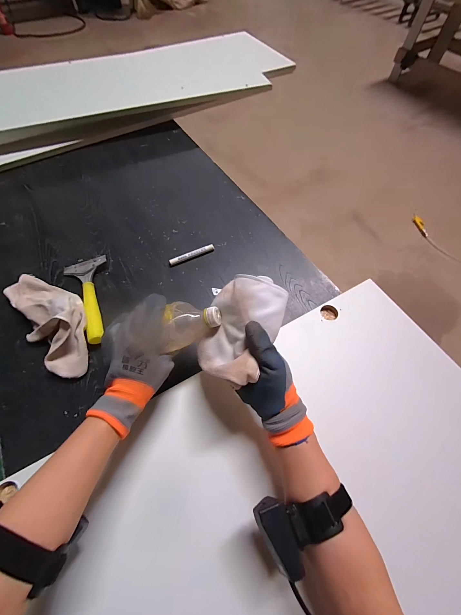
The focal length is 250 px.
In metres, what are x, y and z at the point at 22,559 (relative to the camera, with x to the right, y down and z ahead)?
(-0.178, 0.215, 0.215)

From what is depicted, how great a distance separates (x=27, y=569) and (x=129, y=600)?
0.17m

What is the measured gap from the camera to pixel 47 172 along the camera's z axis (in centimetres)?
76.2

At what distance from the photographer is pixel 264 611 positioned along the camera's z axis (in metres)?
0.30

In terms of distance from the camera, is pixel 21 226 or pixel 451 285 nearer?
pixel 21 226

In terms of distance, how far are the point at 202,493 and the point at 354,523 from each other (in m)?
0.20

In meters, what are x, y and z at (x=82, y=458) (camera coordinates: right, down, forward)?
(-0.155, 0.158, 0.263)

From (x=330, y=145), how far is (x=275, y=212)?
0.70 meters

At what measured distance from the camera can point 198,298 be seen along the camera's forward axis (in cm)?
54.4

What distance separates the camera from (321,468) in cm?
29.8

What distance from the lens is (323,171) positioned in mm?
1749

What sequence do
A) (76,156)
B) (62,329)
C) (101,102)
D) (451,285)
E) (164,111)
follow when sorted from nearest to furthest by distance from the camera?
(62,329), (76,156), (164,111), (101,102), (451,285)

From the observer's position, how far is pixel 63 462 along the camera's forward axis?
0.26m

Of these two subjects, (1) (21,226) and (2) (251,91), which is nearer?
(1) (21,226)

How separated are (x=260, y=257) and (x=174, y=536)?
51.5 cm

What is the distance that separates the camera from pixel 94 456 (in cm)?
27.0

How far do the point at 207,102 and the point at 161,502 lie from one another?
46.07 inches

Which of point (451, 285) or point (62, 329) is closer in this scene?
point (62, 329)

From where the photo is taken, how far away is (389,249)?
68.43 inches

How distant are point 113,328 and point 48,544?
0.737 feet

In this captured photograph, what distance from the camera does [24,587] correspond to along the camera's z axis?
0.21m

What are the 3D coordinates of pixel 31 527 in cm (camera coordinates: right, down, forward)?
(-17.5, 19.4, 22.1)

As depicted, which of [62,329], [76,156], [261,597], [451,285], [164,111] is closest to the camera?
[261,597]
